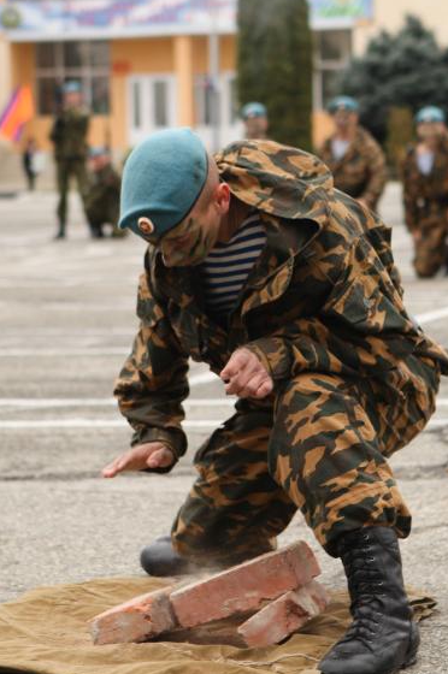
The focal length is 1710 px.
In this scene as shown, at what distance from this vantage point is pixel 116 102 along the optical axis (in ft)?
202

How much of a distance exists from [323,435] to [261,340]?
0.96 feet

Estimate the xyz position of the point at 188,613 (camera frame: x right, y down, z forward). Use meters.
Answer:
(-0.09, 0.71, 4.37)

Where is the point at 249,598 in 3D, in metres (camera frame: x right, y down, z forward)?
(0.07, 0.67, 4.40)

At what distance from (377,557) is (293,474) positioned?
0.94ft

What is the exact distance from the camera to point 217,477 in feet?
15.3

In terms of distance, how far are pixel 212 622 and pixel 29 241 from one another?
19.5 meters

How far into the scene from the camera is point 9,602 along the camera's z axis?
4740 mm

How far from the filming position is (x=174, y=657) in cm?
420

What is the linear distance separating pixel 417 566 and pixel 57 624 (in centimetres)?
119

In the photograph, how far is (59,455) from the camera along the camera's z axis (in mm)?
7242

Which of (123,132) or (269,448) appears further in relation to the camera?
(123,132)

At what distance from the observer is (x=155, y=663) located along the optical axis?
160 inches

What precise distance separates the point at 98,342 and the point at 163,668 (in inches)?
297

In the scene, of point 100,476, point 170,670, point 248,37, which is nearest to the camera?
point 170,670

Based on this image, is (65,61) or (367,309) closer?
(367,309)

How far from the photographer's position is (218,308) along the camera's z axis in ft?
14.4

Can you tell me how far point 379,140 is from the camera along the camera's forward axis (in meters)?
45.9

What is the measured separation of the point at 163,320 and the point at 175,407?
28cm

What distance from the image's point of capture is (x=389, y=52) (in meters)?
47.4

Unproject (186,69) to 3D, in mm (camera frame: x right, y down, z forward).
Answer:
(-1305, -9222, 58936)

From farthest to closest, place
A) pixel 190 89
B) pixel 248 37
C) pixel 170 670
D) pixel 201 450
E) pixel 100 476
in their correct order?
pixel 190 89 → pixel 248 37 → pixel 100 476 → pixel 201 450 → pixel 170 670

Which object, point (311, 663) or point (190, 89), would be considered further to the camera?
point (190, 89)
